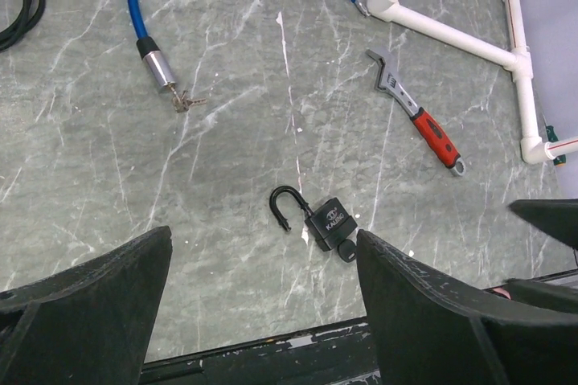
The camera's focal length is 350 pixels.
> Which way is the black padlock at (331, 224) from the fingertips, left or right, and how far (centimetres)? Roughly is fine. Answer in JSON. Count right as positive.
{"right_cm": 7}
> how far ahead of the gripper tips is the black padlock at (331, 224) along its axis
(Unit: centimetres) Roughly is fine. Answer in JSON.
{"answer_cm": 16}
